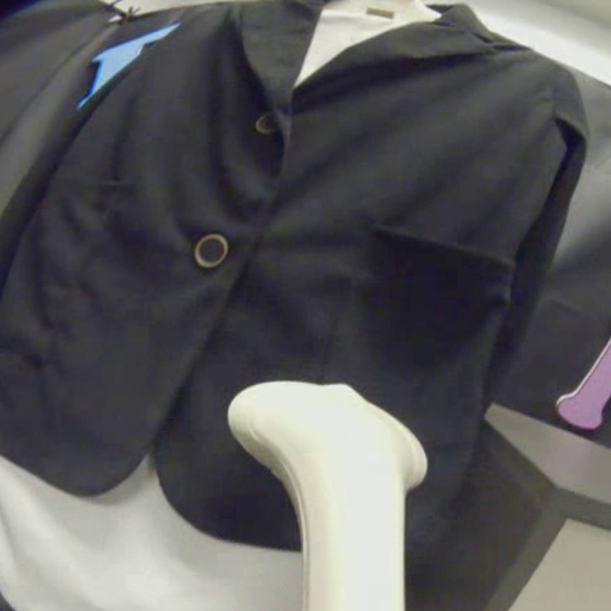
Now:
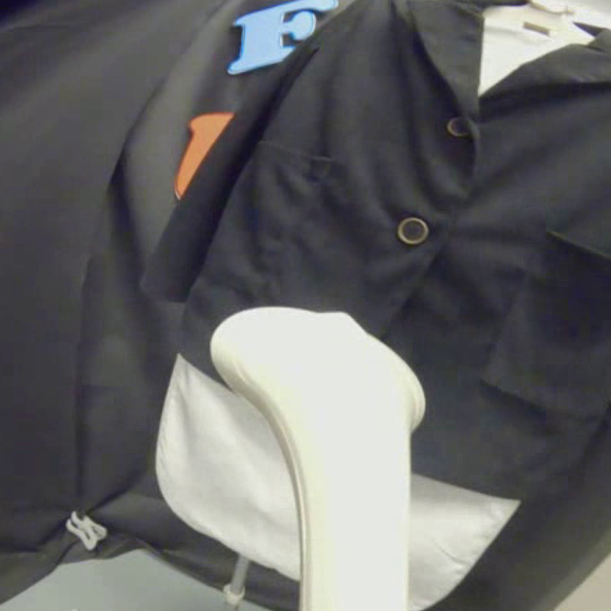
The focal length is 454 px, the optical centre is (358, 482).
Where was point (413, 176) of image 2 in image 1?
[212, 186]
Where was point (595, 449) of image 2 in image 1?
[473, 480]
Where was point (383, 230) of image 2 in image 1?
[177, 256]
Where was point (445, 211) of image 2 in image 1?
[248, 220]
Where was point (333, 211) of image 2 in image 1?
[121, 242]
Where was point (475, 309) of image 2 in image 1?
[294, 334]
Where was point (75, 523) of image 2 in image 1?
out of view
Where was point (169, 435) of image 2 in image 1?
out of view
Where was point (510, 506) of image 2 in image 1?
hidden
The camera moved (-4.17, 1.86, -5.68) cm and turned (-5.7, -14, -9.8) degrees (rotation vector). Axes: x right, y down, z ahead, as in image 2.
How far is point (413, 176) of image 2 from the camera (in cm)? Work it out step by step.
In image 1: (212, 186)
Lens distortion: too large to triangulate
Depth ≈ 25.6 cm
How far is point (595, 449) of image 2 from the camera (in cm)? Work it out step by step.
In image 1: (473, 480)
Lens distortion: too large to triangulate
Depth ≈ 35.4 cm
